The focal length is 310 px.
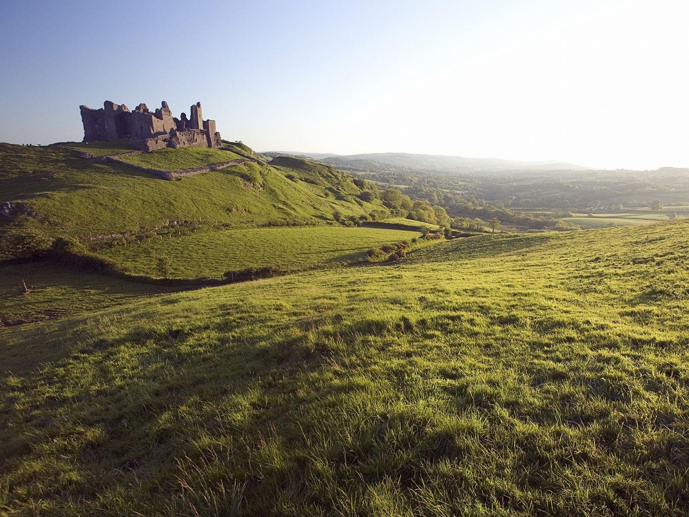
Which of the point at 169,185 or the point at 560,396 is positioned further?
the point at 169,185

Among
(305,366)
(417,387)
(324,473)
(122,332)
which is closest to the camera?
(324,473)

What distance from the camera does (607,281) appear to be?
14883 mm

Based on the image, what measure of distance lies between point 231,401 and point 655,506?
6447 millimetres

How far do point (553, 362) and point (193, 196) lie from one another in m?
69.3

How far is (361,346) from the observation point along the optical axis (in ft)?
27.7

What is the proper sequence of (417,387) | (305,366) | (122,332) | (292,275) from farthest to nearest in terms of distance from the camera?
(292,275) > (122,332) > (305,366) > (417,387)

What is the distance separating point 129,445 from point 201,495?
3.09 meters

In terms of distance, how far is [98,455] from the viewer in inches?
223

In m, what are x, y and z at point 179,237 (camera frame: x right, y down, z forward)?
(-26.63, -3.33, 47.94)

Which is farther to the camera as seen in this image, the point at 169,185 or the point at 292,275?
the point at 169,185

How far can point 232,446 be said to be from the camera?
4.91 meters

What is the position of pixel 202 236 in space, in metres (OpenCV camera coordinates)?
(-23.81, -3.67, 49.91)

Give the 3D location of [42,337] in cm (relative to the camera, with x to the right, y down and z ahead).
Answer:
(-1565, 408, 1502)

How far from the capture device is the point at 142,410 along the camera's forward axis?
22.7ft

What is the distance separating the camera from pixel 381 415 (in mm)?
5174

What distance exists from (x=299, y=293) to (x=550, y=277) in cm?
1372

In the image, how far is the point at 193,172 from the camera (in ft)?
242

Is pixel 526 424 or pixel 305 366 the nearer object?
pixel 526 424

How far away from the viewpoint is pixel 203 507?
373 centimetres

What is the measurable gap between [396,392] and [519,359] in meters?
3.56

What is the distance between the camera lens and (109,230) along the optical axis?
1753 inches

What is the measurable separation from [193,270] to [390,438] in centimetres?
3705
